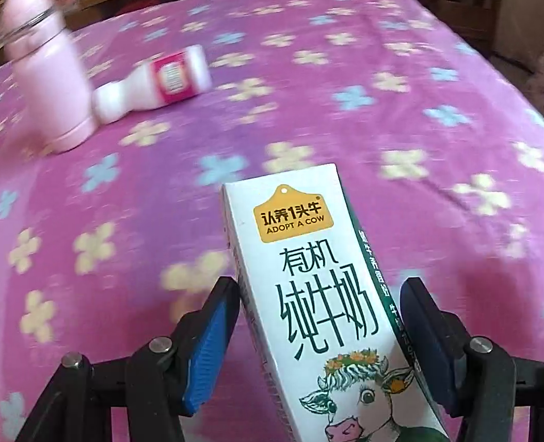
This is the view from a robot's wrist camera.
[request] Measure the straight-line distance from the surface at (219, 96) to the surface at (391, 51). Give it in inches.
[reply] roughly 8.8 inches
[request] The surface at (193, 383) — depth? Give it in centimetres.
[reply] Looks like 7.1 centimetres.
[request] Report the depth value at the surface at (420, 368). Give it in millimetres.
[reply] I'd estimate 85 millimetres.
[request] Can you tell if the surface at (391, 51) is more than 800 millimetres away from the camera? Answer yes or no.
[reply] no
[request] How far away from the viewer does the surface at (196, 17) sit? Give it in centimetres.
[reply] It's 43.5 centimetres away.
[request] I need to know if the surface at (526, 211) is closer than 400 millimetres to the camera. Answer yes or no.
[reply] yes
